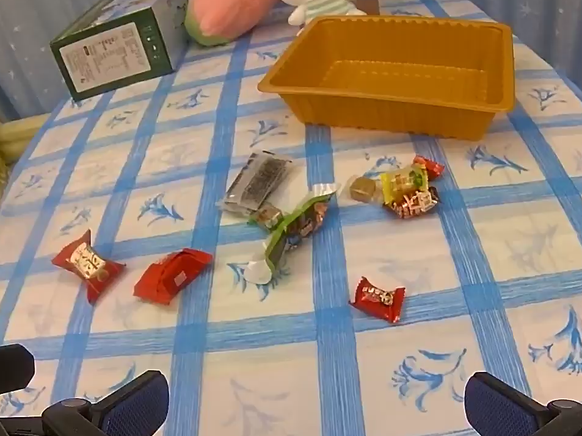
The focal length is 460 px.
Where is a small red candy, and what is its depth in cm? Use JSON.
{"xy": [377, 299], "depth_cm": 33.6}
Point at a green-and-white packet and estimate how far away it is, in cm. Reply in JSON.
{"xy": [294, 230], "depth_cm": 38.6}
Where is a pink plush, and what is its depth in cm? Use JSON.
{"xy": [229, 0], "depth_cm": 66.3}
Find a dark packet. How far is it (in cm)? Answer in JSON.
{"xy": [256, 182], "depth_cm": 44.2}
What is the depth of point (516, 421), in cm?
9.7
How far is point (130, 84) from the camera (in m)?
0.702
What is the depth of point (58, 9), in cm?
97.6
